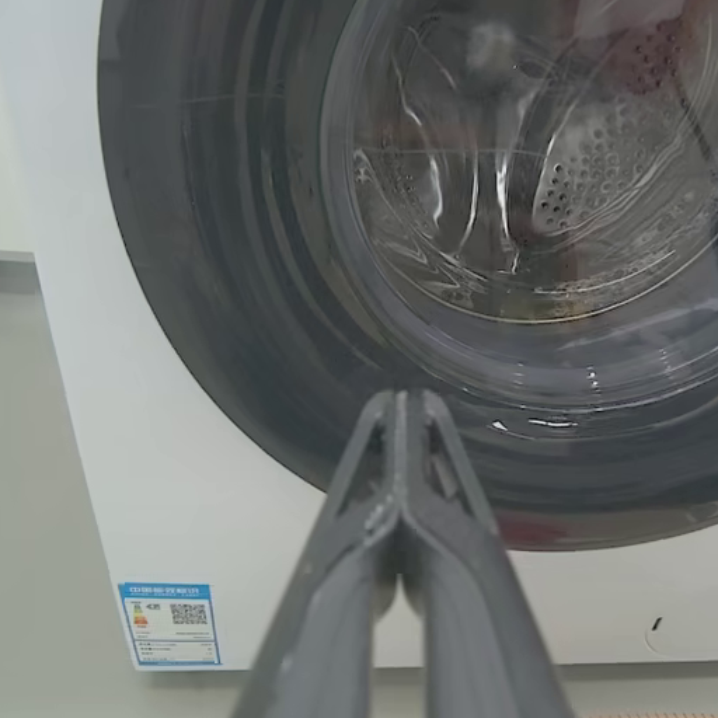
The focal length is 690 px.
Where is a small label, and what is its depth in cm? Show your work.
Location: (166, 610)
Opposite edges: (128, 625), (213, 622)
Size in the image = √((213 − 128)² + (625 − 622)²) = 85 px
Actual size ≈ 6.4 cm
Depth = focal length × actual size / size in the image = 690 × 6.4 / 85 = 52.0 cm
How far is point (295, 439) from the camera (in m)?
0.389
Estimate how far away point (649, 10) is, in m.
0.345
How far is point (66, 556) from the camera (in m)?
0.677
